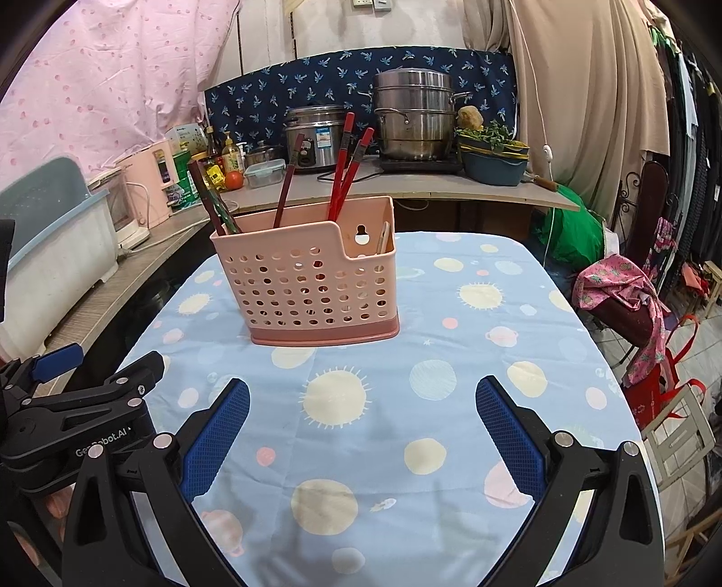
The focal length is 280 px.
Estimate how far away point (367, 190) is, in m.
0.700
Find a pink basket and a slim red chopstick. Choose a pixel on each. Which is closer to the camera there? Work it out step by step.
Pink basket: pixel (304, 284), depth: about 27.0 cm
Slim red chopstick: pixel (349, 117), depth: about 21.8 cm
Comparison: 21.8 < 27.0
Closer to the camera: slim red chopstick
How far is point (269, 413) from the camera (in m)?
0.248
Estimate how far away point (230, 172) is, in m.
0.878
